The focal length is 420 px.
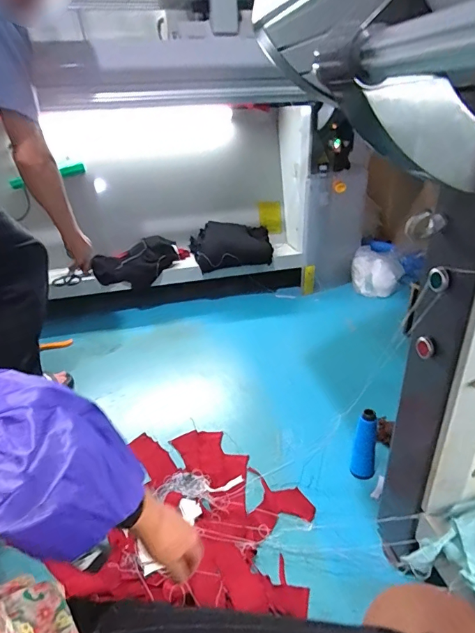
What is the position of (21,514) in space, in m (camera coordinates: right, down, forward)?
(-0.154, 0.141, 0.292)

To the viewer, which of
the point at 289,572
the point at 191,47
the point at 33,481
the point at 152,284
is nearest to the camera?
the point at 33,481

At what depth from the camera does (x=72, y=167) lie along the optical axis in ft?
5.978

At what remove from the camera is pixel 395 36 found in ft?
1.113

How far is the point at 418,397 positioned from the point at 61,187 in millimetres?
950

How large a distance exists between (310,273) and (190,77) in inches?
38.10

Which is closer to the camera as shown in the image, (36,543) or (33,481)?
(33,481)

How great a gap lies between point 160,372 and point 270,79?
1043 mm

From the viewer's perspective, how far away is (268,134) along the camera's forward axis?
1.969 meters

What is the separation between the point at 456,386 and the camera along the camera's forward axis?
1.832 feet

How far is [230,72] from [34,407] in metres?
1.335

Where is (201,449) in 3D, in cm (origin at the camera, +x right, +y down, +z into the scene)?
(-9.2, 34.2, 106.9)

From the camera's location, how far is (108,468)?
0.371 meters

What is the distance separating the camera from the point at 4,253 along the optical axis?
1.082 m

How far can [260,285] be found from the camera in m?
2.021

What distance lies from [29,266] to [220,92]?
0.818 meters

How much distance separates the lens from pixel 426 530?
662mm

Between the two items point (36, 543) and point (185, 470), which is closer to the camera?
point (36, 543)

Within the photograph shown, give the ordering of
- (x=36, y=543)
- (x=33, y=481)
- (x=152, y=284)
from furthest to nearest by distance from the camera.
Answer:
(x=152, y=284), (x=36, y=543), (x=33, y=481)

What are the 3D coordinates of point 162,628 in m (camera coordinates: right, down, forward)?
(-0.060, 0.250, 0.327)

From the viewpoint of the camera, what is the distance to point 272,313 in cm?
175.4

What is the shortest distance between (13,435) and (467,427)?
0.567 meters

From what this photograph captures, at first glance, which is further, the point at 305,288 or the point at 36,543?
the point at 305,288
